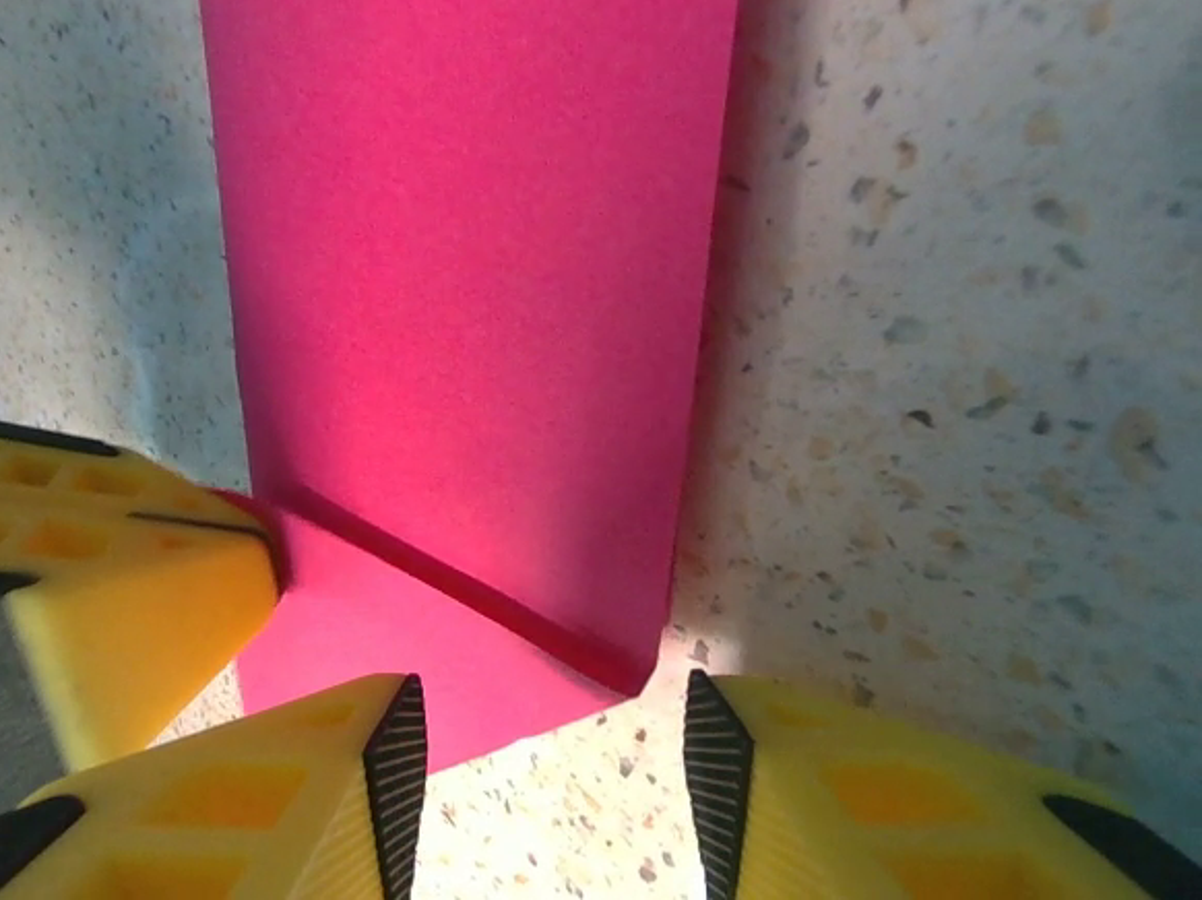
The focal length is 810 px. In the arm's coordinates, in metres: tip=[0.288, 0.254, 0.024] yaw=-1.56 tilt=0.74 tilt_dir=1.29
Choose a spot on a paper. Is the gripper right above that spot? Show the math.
Paper: at (469, 219)
Where the gripper would land: (635, 656)
Error right in the image ≈ -0.025 m
Error up in the image ≈ 0.054 m
Image right, in the arm's axes = (cos(yaw), sin(yaw)) = (cos(-1.56), sin(-1.56)) = (0.011, -1.000)
Image up, in the arm's axes = (-sin(yaw), cos(yaw)) = (1.000, 0.011)
Move = error right × image right + error up × image up = -0.025 × (0.011, -1.000) + 0.054 × (1.000, 0.011) = (0.054, 0.026) m
Target = tip + move = (0.288, 0.254) + (0.054, 0.026) = (0.342, 0.280) m
Distance to move = √(0.054² + 0.026²) = 0.060 m
Lined up (within 0.02 m)? 0.060 ≥ 0.02, so no
